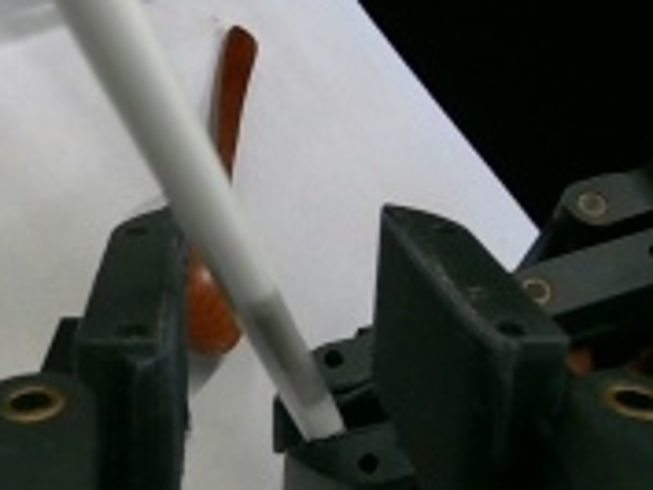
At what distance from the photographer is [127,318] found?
0.245ft

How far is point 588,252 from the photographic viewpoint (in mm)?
146

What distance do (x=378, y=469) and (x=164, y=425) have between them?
0.182 ft

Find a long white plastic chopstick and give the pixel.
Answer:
[149, 90]

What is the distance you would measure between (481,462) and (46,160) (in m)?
0.201

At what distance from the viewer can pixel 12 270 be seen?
0.707ft

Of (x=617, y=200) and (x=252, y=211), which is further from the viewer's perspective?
(x=252, y=211)

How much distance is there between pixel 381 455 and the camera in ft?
0.403

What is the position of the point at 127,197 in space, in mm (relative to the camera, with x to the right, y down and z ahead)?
(-68, -16, 265)

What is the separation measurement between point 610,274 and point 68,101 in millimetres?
190

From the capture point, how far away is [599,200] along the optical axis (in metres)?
0.153

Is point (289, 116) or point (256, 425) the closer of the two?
point (256, 425)

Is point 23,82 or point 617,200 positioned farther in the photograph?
point 23,82

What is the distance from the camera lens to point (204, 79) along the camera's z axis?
33.1 centimetres

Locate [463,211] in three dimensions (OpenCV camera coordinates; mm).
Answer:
(74, -19, 458)

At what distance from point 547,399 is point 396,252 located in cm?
2.6

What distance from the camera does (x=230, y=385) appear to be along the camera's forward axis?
25.9 centimetres

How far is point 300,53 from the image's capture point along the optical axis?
406mm
